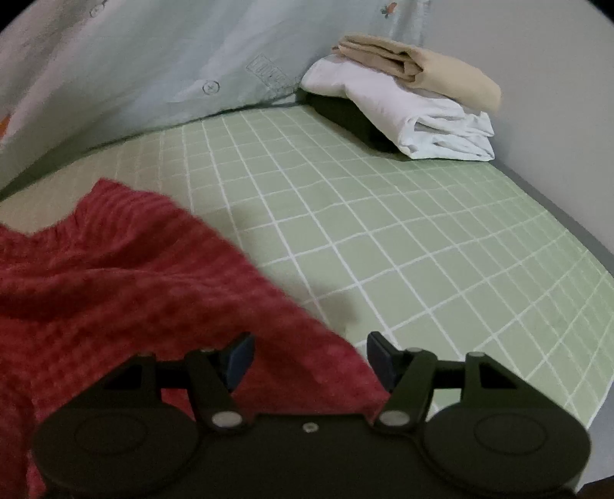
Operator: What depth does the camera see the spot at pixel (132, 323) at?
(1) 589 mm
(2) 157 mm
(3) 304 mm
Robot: 2
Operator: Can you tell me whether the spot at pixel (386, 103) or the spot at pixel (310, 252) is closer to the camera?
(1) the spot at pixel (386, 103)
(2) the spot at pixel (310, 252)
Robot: 2
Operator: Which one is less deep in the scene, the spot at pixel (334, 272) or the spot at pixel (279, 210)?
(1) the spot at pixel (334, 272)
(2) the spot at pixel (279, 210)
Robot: 1
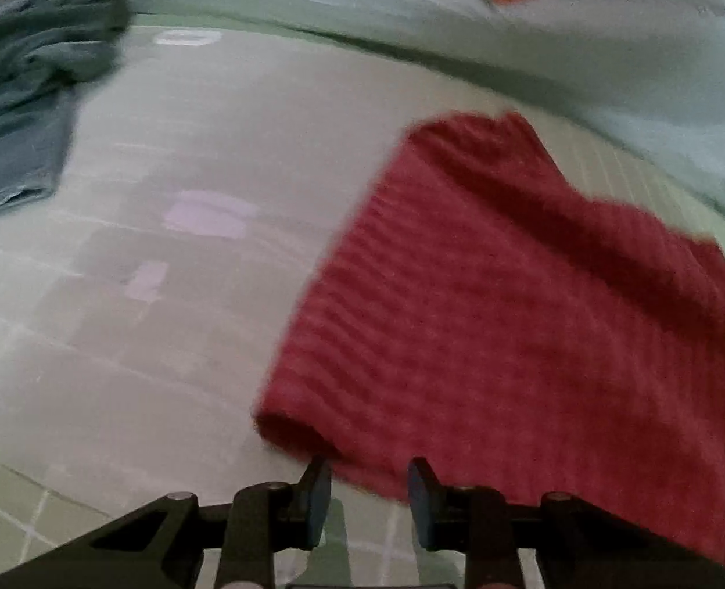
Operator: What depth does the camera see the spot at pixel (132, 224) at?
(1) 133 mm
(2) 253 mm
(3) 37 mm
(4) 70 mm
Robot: 2
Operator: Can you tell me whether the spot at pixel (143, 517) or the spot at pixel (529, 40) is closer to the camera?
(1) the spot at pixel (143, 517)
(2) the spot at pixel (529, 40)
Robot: 1
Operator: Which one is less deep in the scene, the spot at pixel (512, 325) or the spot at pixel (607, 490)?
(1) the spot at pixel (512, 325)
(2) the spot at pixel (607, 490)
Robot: 2
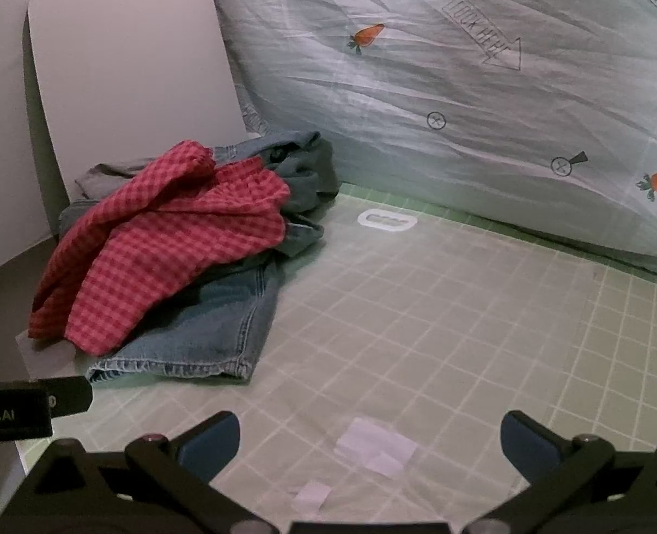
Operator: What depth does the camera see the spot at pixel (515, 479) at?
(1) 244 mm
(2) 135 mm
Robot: 1
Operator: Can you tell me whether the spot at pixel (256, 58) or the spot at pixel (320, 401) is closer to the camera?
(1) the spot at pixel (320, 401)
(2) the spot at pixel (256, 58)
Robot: 1
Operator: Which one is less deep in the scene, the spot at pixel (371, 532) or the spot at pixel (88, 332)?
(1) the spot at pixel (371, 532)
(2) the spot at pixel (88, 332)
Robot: 1
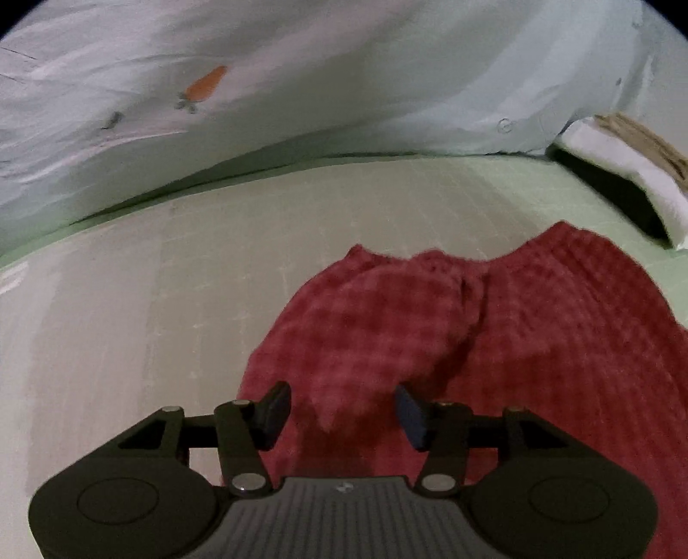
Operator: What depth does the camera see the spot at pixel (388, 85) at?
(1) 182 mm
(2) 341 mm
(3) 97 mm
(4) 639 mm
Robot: 2
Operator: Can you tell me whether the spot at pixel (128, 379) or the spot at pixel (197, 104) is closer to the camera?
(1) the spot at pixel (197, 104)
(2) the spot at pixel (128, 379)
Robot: 2
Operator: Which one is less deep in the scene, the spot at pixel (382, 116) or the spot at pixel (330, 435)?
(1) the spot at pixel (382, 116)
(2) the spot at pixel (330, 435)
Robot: 2
